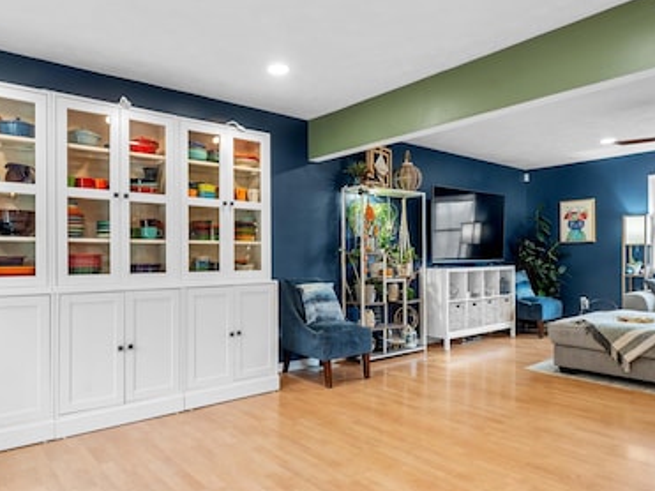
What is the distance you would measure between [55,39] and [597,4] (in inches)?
126

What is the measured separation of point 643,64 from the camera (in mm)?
2802

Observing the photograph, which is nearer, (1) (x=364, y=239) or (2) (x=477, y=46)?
(2) (x=477, y=46)

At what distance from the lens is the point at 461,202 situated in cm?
658

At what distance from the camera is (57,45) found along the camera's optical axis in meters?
3.31

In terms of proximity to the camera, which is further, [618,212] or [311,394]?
[618,212]

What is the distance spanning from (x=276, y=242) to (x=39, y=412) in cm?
249

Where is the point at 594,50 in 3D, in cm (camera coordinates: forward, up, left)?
(300, 110, -152)

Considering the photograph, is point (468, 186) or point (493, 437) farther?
point (468, 186)

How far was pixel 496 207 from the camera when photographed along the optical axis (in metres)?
6.98

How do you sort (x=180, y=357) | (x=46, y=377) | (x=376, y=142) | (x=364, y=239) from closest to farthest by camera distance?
1. (x=46, y=377)
2. (x=180, y=357)
3. (x=376, y=142)
4. (x=364, y=239)

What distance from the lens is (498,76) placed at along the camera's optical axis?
11.4ft

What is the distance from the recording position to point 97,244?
11.4ft

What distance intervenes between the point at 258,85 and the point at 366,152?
1715 millimetres

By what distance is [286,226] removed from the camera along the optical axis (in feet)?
16.2

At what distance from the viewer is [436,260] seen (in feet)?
21.1

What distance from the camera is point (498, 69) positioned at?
347 cm

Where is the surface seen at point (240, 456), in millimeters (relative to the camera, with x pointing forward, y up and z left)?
(2787, -1221, 500)

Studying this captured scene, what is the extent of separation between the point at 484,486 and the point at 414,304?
11.4 feet

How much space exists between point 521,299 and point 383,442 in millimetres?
4715

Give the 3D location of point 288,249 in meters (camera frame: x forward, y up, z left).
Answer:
(4.96, -0.06, 0.39)

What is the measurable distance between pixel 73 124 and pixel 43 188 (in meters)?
0.51

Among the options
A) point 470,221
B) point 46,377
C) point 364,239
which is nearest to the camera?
point 46,377
